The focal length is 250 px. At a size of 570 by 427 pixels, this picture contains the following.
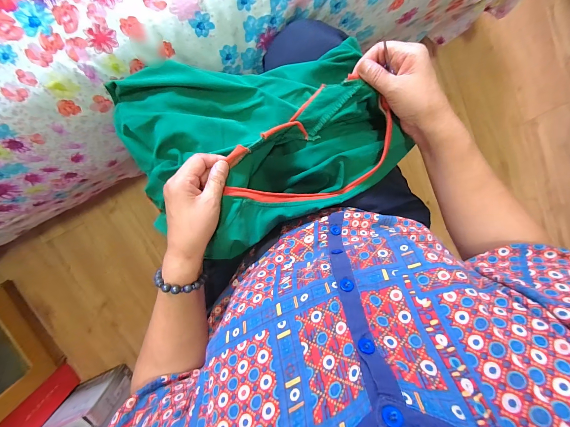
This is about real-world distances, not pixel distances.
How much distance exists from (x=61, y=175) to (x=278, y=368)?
1.740 feet

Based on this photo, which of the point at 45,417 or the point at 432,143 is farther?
the point at 45,417

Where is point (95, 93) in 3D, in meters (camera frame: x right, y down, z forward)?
(-0.284, -0.180, 0.377)

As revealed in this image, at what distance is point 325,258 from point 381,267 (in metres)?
0.060

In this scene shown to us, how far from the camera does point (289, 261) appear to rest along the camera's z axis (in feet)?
0.995

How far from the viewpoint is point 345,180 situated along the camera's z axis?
1.223ft

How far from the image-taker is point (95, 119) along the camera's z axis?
1.346 feet

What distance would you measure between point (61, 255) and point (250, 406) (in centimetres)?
96.3

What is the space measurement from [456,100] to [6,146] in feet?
3.606

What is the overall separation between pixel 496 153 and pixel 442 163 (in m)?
0.810

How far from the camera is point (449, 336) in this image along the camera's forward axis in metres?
0.193

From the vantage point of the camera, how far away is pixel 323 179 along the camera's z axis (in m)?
0.374

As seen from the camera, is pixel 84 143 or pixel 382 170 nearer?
pixel 382 170

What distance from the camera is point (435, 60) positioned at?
791 millimetres

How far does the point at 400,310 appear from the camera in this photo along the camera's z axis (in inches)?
8.45

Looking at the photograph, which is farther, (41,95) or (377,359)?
(41,95)

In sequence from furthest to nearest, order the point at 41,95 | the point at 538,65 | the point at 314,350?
1. the point at 538,65
2. the point at 41,95
3. the point at 314,350

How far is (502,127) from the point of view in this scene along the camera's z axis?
0.884 metres

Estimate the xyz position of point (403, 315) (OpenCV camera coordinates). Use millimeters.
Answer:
(99, 86, 212)

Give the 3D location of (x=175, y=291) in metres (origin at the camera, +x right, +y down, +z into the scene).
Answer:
(-0.123, 0.087, 0.285)

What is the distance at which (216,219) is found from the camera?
29.6 centimetres

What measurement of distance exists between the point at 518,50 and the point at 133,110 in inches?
45.75

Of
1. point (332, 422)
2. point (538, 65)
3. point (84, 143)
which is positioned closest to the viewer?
point (332, 422)
